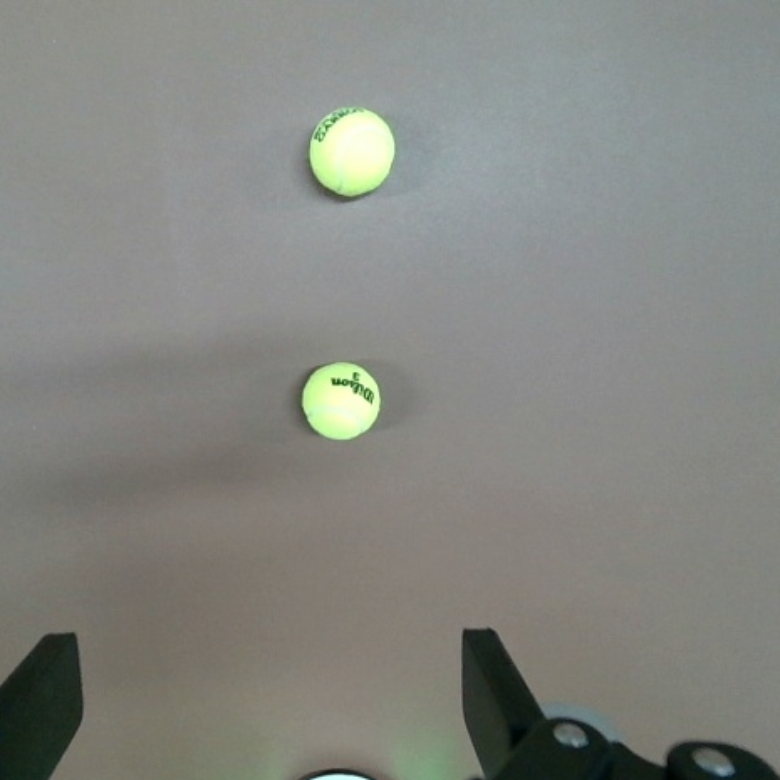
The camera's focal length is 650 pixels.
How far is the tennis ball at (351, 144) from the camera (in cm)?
48.6
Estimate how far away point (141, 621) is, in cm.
66.8
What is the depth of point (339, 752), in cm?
70.5
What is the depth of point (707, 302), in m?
0.586
